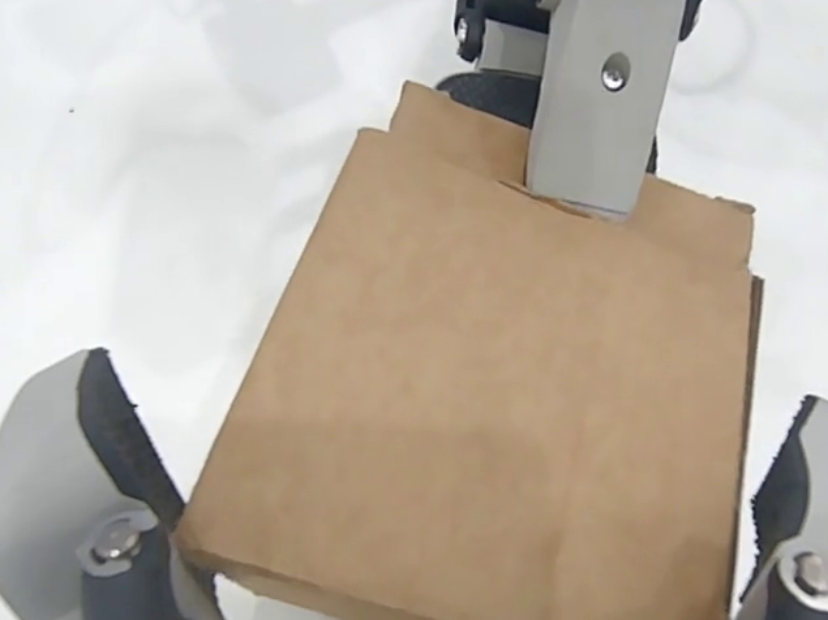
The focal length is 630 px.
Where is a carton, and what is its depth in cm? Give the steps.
Position in the image: (489, 403)
Edge pixels: (274, 315), (739, 486)
Span in pixels = √((739 − 274)² + (486 − 315)²) = 495 px
Physical span ≈ 8.1 cm
Depth = focal length × physical span ÷ span in pixels = 630 × 8.1 ÷ 495 = 10.3 cm
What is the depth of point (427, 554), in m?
0.09
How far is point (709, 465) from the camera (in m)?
0.10
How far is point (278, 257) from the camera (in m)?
0.19
